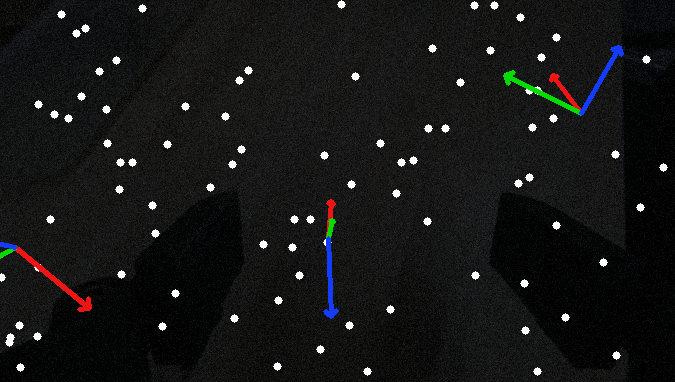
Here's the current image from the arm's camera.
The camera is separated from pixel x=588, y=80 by 17.8 cm.
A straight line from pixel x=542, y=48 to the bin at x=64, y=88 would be 22.0 cm long.
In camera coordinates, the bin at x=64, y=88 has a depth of 11.9 cm.
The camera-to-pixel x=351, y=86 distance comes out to 16.4 cm.
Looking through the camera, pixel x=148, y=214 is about 13.0 cm away.
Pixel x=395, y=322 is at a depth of 12.0 cm.
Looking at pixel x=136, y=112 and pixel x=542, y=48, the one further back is pixel x=542, y=48.
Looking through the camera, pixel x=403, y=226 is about 13.5 cm away.
